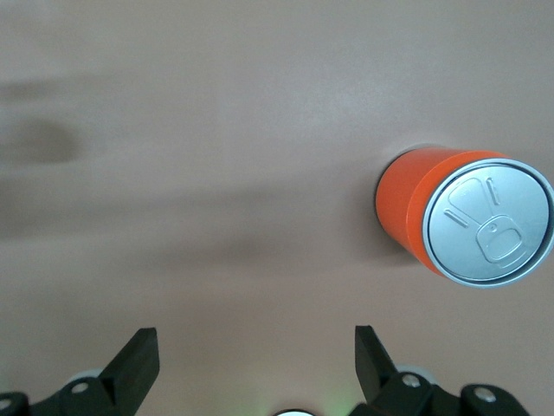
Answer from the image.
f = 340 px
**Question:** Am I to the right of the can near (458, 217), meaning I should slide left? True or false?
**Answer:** false

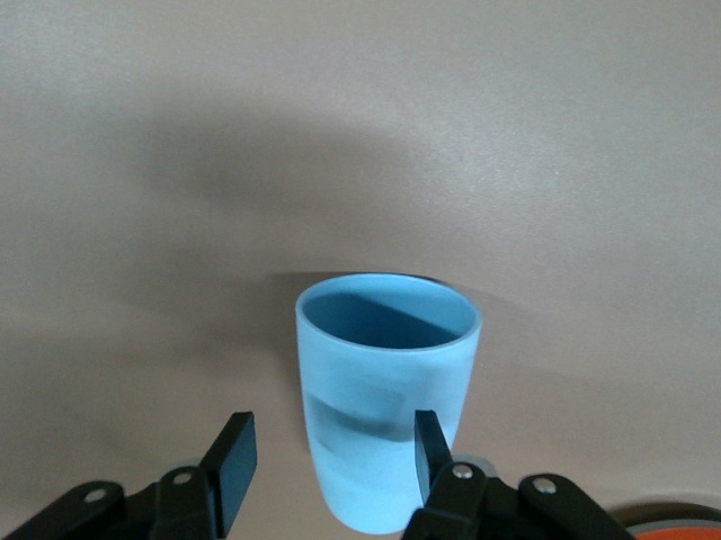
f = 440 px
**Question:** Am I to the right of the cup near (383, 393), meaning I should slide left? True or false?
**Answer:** false

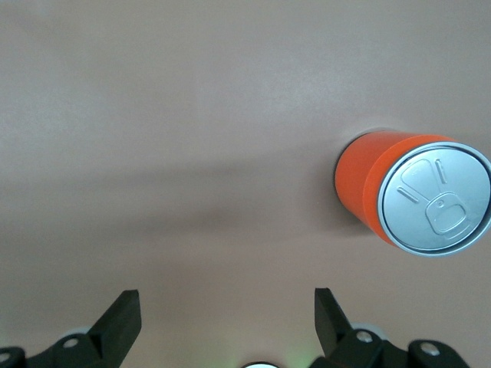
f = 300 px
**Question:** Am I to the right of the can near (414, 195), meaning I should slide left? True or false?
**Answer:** false

